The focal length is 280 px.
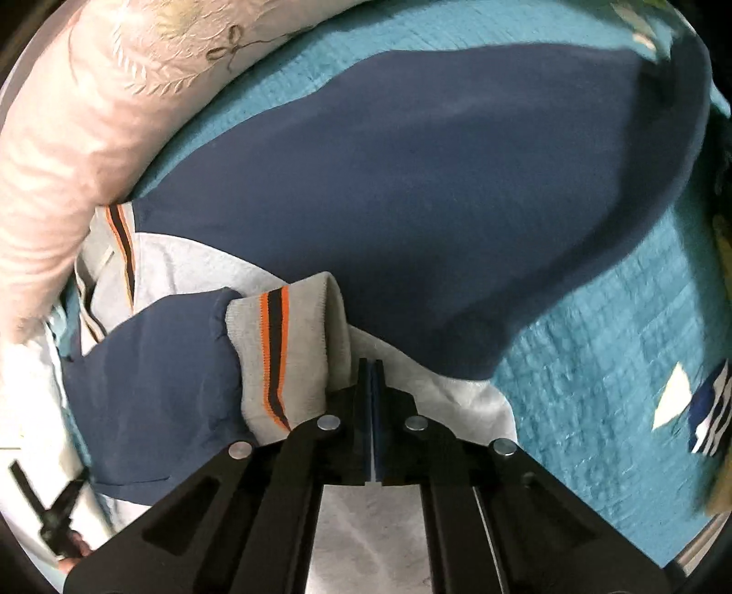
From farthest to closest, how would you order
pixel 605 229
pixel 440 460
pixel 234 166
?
pixel 234 166
pixel 605 229
pixel 440 460

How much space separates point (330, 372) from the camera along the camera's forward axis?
124mm

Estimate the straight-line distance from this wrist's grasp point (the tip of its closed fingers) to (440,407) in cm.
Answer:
3.8

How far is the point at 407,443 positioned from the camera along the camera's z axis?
0.076 metres

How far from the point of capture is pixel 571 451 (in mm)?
115

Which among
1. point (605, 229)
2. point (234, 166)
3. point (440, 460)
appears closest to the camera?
point (440, 460)

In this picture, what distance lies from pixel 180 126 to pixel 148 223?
0.344 ft

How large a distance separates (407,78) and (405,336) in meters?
0.168

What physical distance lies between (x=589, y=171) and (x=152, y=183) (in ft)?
1.242

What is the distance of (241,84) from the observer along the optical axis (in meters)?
0.195

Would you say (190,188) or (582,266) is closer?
(582,266)

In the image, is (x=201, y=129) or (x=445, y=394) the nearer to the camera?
(x=445, y=394)

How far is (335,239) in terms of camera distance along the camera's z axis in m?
0.153

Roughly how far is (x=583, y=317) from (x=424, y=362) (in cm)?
9.3

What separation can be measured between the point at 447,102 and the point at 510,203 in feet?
0.255

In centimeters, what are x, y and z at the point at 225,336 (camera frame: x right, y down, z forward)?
(-8.2, 2.1, 14.4)

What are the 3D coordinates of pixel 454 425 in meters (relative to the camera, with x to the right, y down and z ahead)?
(0.042, 0.063, 0.127)

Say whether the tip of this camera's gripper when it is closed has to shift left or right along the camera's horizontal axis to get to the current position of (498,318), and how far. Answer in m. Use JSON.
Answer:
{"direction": "right", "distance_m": 0.064}

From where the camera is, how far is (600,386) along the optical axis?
0.378 ft

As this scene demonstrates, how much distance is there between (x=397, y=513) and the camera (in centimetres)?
12.9

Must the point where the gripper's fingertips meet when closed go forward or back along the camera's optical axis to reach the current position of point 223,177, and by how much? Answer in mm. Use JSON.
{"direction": "forward", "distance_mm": 46}

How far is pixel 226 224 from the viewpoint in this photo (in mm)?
172

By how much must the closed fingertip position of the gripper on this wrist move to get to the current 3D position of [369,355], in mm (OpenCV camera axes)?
(-2, -8, 11)

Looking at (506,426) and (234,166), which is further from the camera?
(234,166)

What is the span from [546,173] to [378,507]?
217 mm

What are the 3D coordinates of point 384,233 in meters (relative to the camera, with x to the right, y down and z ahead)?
(0.008, -0.034, 0.147)

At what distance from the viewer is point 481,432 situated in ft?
0.405
